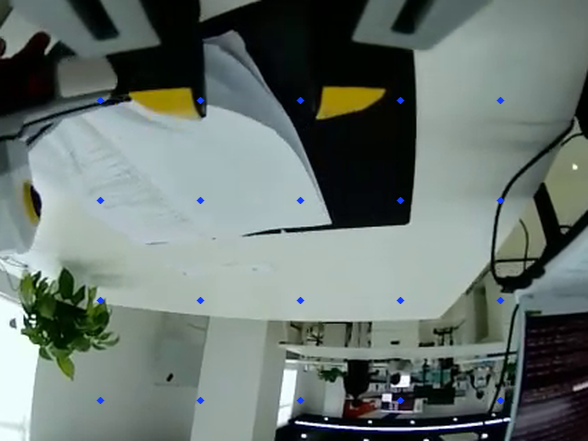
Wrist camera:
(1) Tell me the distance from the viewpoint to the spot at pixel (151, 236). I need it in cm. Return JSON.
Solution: {"answer_cm": 47.8}
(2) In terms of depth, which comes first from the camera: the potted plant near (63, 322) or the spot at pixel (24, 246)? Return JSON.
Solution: {"answer": "spot at pixel (24, 246)"}
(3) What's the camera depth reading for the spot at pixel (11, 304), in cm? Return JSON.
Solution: {"answer_cm": 141.8}
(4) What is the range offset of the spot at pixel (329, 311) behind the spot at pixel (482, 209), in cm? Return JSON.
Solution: {"answer_cm": 57.0}
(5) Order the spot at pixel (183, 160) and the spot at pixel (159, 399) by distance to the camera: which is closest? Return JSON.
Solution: {"answer": "spot at pixel (183, 160)"}
